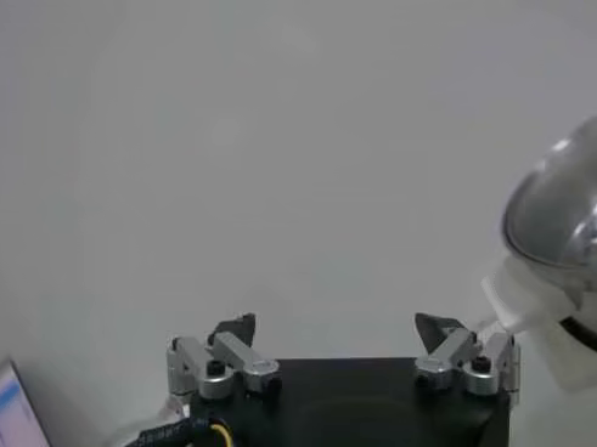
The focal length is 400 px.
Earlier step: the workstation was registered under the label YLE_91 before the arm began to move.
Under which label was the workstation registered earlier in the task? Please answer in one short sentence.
The workstation was registered under the label YLE_91.
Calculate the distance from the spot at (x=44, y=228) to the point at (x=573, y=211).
30 inches.
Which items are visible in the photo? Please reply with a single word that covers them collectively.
Equipment
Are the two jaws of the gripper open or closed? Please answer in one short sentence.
The jaws of the gripper are open.
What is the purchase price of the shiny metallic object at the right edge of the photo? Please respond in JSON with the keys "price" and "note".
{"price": null, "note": "The purchase price cannot be determined from the photo."}
